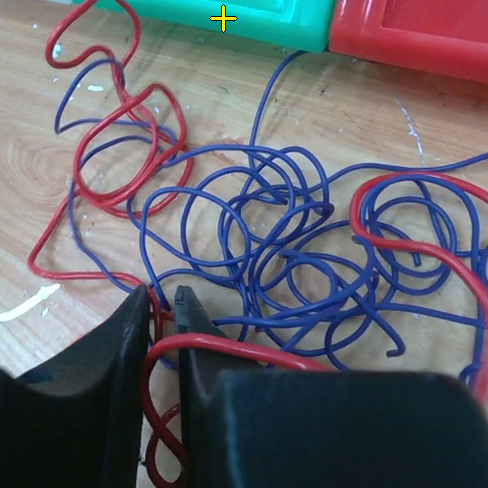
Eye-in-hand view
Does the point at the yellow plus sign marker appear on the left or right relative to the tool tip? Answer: right
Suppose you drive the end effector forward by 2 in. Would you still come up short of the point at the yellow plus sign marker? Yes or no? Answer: yes
